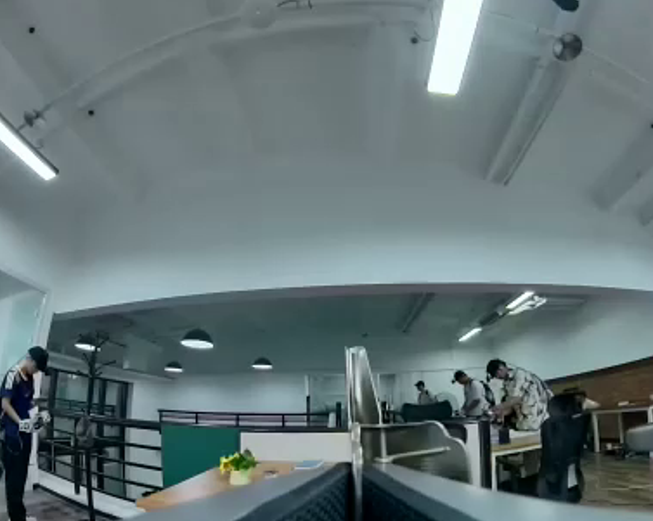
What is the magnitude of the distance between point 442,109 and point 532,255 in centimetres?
162.7

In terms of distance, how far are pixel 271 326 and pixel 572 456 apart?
5937mm

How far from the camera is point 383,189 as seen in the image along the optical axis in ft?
8.792

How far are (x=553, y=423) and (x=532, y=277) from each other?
4.463ft

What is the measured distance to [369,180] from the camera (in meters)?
2.753

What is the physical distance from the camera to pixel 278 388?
17.409 ft

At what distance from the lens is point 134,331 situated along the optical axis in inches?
208.71

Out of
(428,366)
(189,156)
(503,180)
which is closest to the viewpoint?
(503,180)

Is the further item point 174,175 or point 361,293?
point 174,175

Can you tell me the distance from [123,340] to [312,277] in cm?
551.5

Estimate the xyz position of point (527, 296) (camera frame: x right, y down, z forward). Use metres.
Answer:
(3.487, 0.454, 3.813)

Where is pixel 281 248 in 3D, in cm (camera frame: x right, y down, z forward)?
(-41.2, -11.7, 243.9)

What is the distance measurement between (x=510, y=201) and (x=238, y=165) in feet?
9.983

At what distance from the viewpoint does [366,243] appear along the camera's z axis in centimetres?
237.0

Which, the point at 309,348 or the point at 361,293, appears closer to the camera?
the point at 361,293

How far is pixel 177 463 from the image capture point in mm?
1453

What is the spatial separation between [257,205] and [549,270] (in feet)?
9.755

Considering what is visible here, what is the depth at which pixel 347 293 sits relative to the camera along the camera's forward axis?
7.380 ft

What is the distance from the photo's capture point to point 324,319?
6.105 metres

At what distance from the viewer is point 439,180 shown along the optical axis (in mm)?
2686

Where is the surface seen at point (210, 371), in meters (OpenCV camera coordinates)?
(-2.863, 2.540, 5.633)

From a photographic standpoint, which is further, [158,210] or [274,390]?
[274,390]

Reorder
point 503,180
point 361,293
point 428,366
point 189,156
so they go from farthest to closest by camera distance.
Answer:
point 428,366
point 189,156
point 503,180
point 361,293
